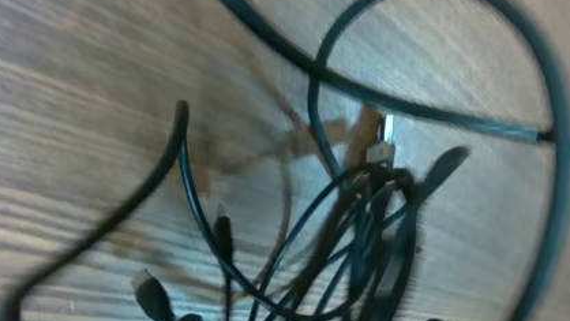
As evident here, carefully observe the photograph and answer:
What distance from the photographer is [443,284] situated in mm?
318

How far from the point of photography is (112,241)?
17.3 centimetres

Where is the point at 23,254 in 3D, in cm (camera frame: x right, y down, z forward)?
(-9.0, 3.3, 15.8)

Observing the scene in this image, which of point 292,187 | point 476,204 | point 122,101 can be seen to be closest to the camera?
point 122,101

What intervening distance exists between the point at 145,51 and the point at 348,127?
0.10 meters

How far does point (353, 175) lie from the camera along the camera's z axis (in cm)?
22.4

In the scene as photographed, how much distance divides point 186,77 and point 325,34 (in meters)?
0.06

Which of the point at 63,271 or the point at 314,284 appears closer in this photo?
the point at 63,271

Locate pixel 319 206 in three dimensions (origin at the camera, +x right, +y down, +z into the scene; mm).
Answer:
(18, 23, 221)

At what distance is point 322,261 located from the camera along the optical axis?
0.780 feet

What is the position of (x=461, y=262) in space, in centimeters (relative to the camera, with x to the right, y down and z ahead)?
(13.2, 7.6, 31.8)

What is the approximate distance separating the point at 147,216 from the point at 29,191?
4.1 centimetres

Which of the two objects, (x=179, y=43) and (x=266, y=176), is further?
(x=266, y=176)

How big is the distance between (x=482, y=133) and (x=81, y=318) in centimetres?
23.5

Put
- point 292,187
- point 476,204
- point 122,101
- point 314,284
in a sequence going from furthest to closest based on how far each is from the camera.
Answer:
point 476,204 > point 314,284 > point 292,187 > point 122,101

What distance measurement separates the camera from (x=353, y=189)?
226 millimetres

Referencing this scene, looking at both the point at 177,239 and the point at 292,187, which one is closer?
the point at 177,239

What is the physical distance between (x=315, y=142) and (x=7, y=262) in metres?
0.13

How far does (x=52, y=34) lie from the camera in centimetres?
13.8

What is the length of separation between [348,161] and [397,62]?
2.09 inches

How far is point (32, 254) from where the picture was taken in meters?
0.16

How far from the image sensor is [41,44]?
0.14m

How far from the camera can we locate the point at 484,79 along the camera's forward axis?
248mm
